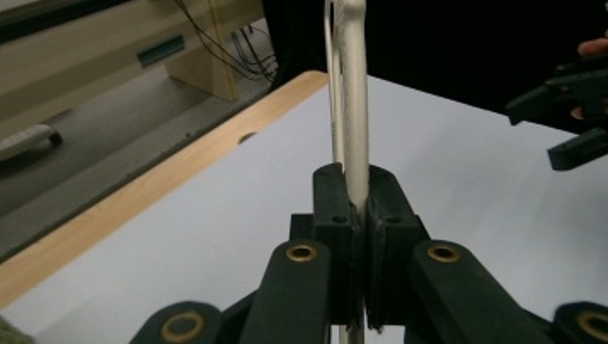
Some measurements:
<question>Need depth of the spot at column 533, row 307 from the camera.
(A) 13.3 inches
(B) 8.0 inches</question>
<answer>A</answer>
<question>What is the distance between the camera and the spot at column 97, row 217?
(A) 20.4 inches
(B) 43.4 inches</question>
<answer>A</answer>
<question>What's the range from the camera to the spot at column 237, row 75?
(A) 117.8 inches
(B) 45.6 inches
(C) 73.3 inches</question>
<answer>C</answer>
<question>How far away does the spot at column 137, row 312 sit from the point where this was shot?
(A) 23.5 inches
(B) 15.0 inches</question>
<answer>B</answer>
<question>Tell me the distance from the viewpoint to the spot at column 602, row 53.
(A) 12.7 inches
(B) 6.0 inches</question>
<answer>A</answer>
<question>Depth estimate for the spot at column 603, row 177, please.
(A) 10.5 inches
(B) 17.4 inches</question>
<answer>B</answer>
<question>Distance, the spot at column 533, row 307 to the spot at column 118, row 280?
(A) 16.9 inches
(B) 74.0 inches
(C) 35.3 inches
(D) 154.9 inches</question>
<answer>A</answer>
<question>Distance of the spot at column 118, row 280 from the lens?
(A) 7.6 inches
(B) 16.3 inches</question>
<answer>B</answer>
